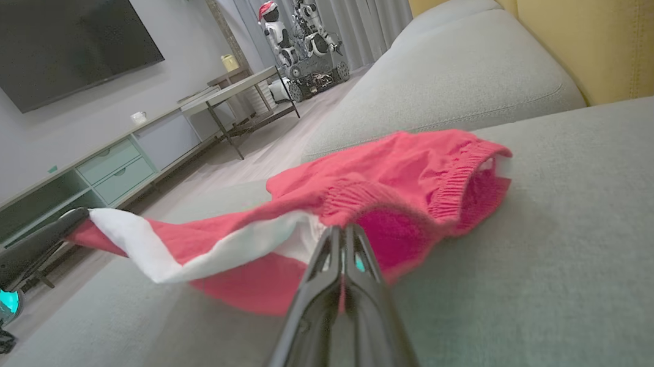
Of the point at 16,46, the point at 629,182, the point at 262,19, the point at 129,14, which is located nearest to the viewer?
the point at 629,182

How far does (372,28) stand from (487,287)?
150.28 inches

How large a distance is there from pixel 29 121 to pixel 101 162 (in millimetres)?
506

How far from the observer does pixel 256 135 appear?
2.799 m

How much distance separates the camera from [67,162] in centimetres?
208.7

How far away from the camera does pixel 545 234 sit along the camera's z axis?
183 millimetres

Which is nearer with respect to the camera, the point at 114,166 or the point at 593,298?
the point at 593,298

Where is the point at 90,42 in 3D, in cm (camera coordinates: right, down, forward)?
(-173.1, -103.5, 231.1)

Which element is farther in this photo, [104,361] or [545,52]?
[545,52]

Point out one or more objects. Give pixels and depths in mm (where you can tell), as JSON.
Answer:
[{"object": "TV console", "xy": [101, 167], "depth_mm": 2010}, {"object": "garment", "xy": [388, 186]}]

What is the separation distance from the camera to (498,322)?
151 mm

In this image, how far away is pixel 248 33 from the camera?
3966 mm

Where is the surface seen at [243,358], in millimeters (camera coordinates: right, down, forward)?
(-60, 125, 207)

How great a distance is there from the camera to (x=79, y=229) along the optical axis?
26.0cm

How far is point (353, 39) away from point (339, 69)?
55.0 centimetres

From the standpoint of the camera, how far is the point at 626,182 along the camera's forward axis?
0.192 m

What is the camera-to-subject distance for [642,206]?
0.171 m

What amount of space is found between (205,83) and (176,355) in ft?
11.119
